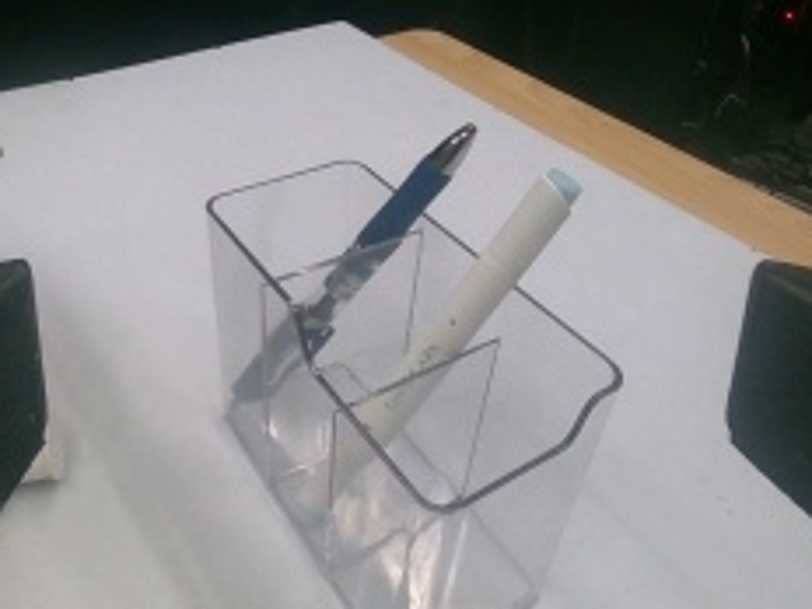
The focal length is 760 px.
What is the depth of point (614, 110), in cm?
166.5
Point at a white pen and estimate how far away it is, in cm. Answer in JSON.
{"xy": [544, 211], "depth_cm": 19.9}
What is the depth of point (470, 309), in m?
0.217
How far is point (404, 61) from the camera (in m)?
0.612
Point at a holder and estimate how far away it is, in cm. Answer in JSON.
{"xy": [432, 526], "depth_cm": 17.6}
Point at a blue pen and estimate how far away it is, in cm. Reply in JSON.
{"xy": [432, 176], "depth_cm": 23.5}
